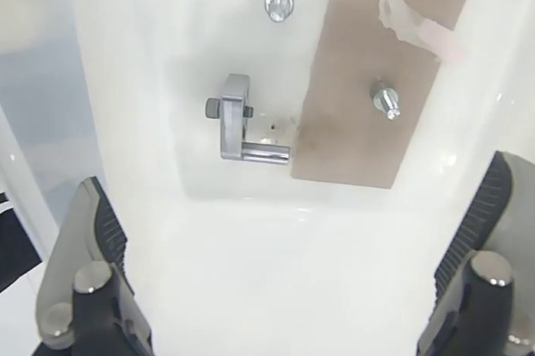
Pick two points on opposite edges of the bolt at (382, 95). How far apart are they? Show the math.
True size ≈ 2.1 cm
Opposite edges: (373, 83), (398, 116)
Size in pixels = √((398 - 373)² + (116 - 83)²) = 41 px
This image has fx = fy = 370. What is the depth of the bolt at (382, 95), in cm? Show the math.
Depth = focal length · true size / size in pixels = 370 · 2.1 / 41 = 19.0 cm
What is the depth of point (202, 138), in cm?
20.1
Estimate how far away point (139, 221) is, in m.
0.237
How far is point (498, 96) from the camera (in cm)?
19.2
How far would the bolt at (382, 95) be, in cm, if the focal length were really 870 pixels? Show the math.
Depth = focal length · true size / size in pixels = 870 · 2.1 / 41 = 44.6 cm
